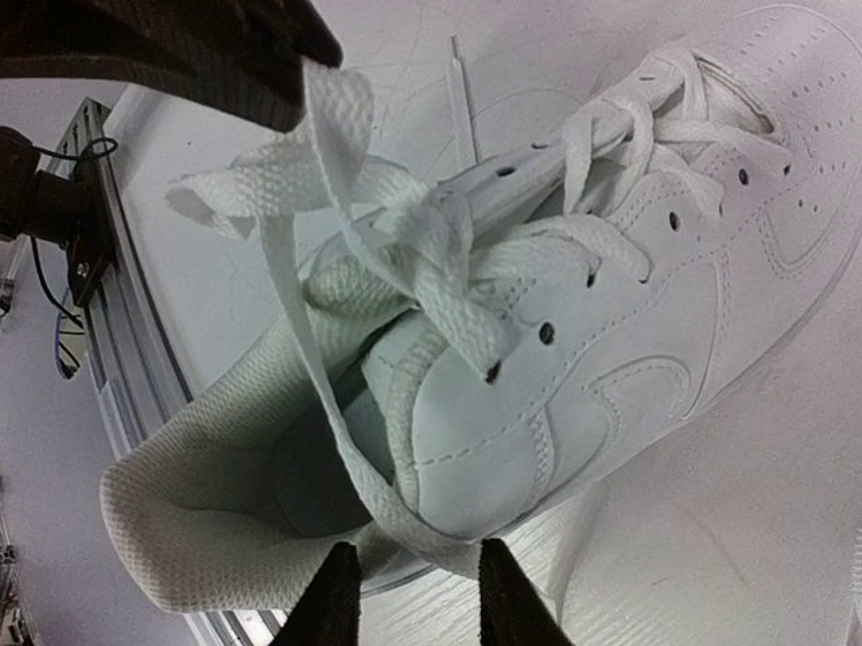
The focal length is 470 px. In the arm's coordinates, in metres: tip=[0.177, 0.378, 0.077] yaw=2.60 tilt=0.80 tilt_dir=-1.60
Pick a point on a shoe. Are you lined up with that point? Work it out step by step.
Shoe: at (494, 346)
Where the gripper would land if lowered vertically: (431, 555)
Offset right in the image ≈ 0.023 m
Offset up in the image ≈ 0.042 m
Image right, in the arm's axes = (cos(yaw), sin(yaw)) = (cos(2.60), sin(2.60)) = (-0.857, 0.516)
Image up, in the arm's axes = (-sin(yaw), cos(yaw)) = (-0.516, -0.857)
Move = offset right × image right + offset up × image up = 0.023 × (-0.857, 0.516) + 0.042 × (-0.516, -0.857) = (-0.041, -0.024) m
New position = tip + move = (0.177, 0.378) + (-0.041, -0.024) = (0.136, 0.354) m
Length of the move = √((-0.041)² + (-0.024)²) = 0.048 m
Lined up (within 0.02 m)? 0.048 ≥ 0.02, so no
